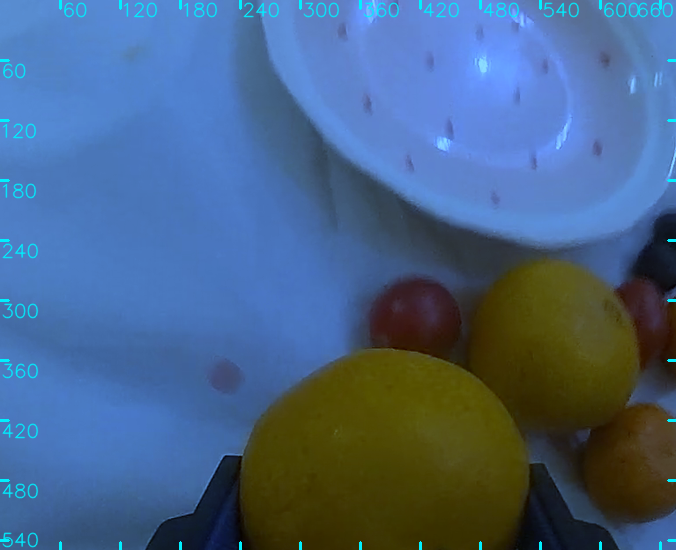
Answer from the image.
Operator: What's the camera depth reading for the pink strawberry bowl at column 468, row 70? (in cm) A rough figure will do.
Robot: Approx. 24 cm.
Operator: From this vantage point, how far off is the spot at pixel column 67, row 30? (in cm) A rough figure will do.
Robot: Approx. 18 cm.
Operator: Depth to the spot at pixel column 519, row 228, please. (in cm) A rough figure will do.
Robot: Approx. 18 cm.
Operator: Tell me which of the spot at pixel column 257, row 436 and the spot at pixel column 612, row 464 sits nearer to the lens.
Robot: The spot at pixel column 257, row 436.
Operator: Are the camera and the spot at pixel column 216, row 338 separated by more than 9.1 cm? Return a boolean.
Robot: True
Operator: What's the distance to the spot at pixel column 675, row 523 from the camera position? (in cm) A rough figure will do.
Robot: Approx. 17 cm.
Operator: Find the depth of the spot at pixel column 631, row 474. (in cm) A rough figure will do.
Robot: Approx. 15 cm.
